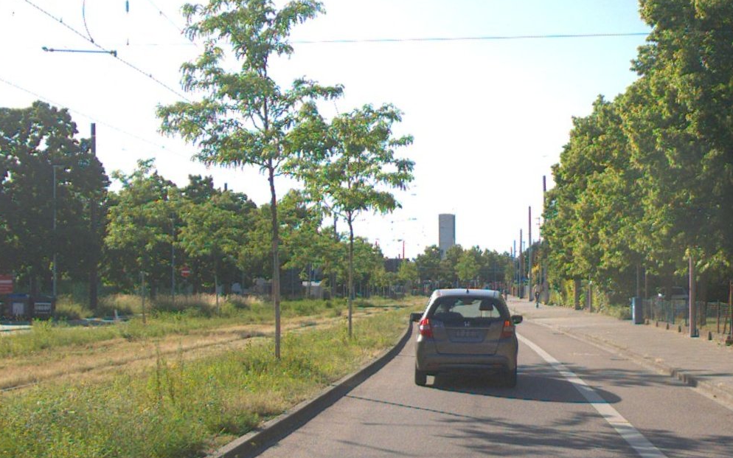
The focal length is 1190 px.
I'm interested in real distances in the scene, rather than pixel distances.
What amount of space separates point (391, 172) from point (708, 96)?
27.9ft

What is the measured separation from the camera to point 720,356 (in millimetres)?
24975

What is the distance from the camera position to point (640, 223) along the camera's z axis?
36.3m

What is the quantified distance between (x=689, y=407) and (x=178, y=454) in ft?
29.1

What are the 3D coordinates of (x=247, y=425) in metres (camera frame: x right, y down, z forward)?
(-1.19, 1.89, 12.11)

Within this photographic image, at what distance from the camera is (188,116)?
18.3 m

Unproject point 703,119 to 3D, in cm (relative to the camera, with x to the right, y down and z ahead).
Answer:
(818, -255, 2847)

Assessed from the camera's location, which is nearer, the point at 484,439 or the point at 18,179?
the point at 484,439

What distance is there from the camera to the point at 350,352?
2614 centimetres

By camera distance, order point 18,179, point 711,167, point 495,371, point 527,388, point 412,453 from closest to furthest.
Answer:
point 412,453, point 495,371, point 527,388, point 711,167, point 18,179

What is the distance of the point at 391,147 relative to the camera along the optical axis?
29.8 metres

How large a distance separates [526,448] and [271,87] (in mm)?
9595

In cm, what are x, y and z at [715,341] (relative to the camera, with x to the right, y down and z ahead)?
(922, 281, 3069)

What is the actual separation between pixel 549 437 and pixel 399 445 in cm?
181

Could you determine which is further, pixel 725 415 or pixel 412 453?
pixel 725 415

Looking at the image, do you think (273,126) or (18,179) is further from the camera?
(18,179)

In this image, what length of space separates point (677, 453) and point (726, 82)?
62.4ft

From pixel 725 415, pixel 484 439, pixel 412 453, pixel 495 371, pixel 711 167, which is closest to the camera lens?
pixel 412 453

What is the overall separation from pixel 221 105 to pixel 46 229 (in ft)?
192

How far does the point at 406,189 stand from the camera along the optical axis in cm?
3010

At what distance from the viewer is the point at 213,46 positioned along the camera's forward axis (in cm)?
1828

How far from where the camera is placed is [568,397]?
17605mm

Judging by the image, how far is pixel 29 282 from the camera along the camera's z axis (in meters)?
74.0
